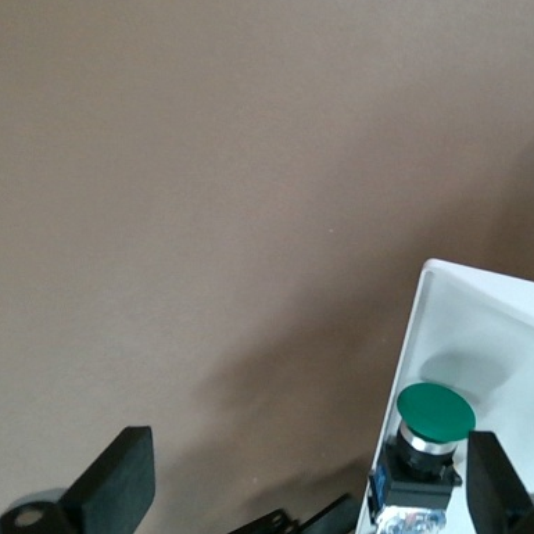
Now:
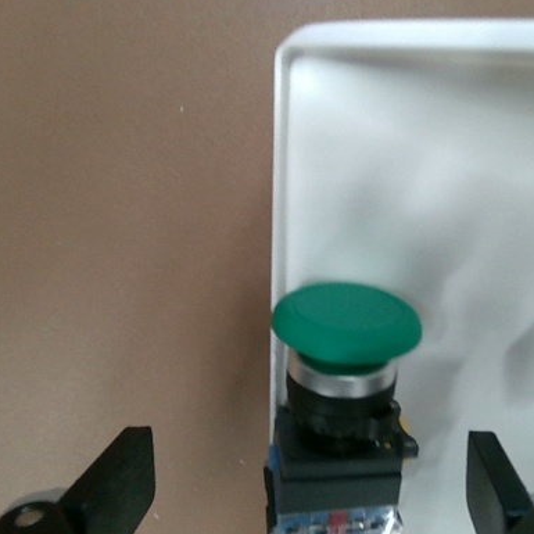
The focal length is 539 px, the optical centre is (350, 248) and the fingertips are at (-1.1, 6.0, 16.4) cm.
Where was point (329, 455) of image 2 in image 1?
[415, 479]
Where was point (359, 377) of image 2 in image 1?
[438, 445]
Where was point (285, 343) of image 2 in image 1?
[400, 415]
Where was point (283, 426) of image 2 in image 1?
[390, 457]
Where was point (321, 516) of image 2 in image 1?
[403, 509]
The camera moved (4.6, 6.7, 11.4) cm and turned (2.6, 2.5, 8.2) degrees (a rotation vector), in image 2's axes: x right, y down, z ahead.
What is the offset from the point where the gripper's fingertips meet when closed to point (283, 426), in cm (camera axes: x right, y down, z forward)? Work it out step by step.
In image 1: (390, 457)
Lens distortion: small
Corrected for the turn = (390, 457) rotated by (-2.6, -2.5, -8.2) degrees = (399, 478)
Parallax in x = 399 - 283 = 116 px
Pixels from centre = 399 - 350 = 49 px
Depth = (focal length · move right - pixels from centre · move ahead) / parallax = (539 · 4.6 - 49 · 11.4) / 116 = (2479.4 - 558.6) / 116 = 1920.8 / 116 = 16.6 cm
Right of the camera = (x - centre x) · depth / focal length = (283 - 350) · 16.6 / 539 = -2.1 cm
Down from the camera = (y - centre y) · depth / focal length = (426 - 248) · 16.6 / 539 = 5.5 cm
From the fingertips = (right, down, depth) - fingertips = (-2.1, 5.5, 16.6) - (-1.1, 6.0, 16.4) = (-1.0, -0.5, 0.2) cm
Between the fingers? yes
